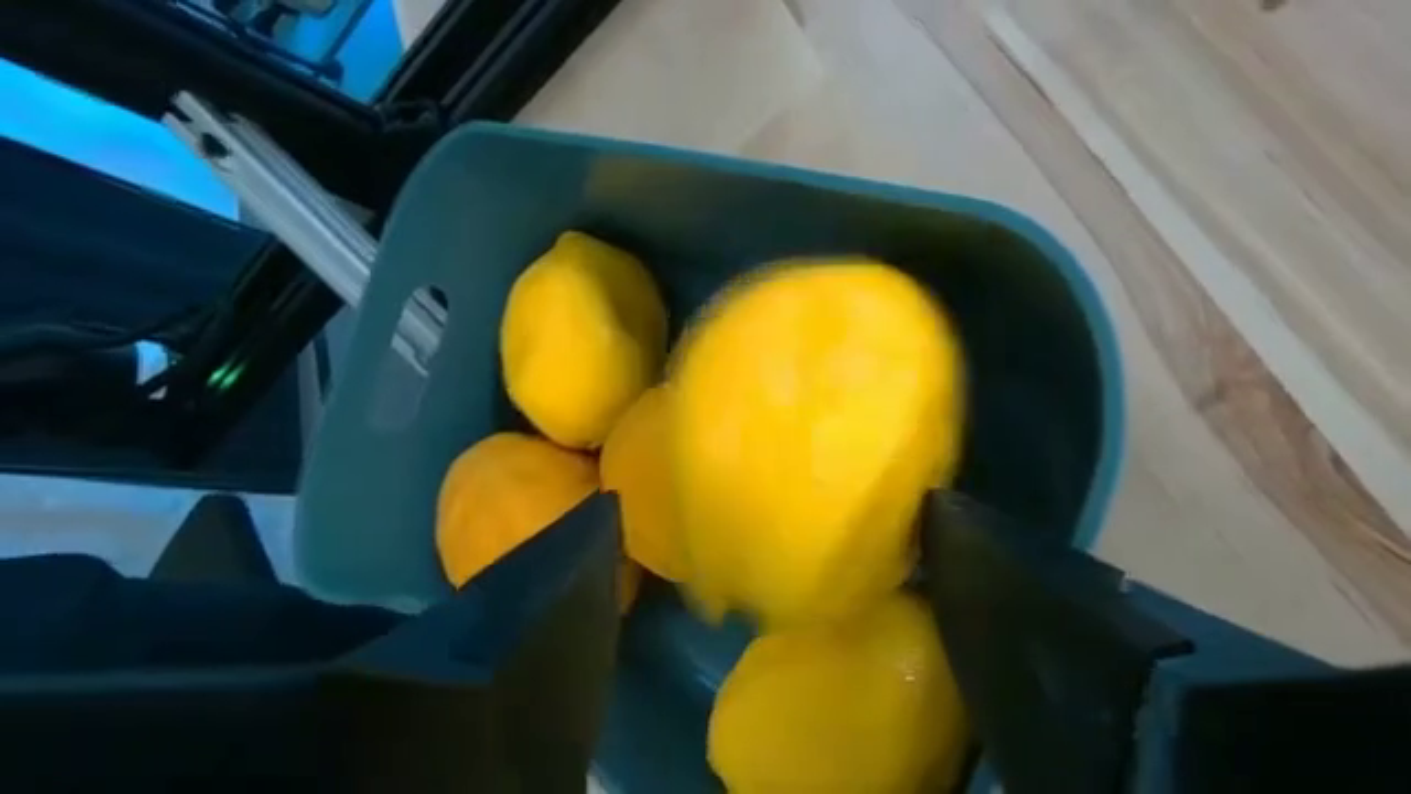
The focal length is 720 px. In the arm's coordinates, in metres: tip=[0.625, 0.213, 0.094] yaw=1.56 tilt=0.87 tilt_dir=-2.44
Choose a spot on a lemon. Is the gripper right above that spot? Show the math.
Lemon: at (816, 462)
Spot straight below the gripper: (788, 518)
Offset right in the image: about 0.006 m
Offset up in the image: about 0.008 m
Image right, in the arm's axes = (cos(yaw), sin(yaw)) = (cos(1.56), sin(1.56)) = (0.011, 1.000)
Image up, in the arm's axes = (-sin(yaw), cos(yaw)) = (-1.000, 0.011)
Move = offset right * image right + offset up * image up = 0.006 * (0.011, 1.000) + 0.008 * (-1.000, 0.011) = (-0.008, 0.006) m
Target = tip + move = (0.625, 0.213) + (-0.008, 0.006) = (0.617, 0.219) m
Length of the move = sqrt((-0.008)^2 + 0.006^2) = 0.010 m
Lined up (within 0.02 m)? 0.010 < 0.02, so yes
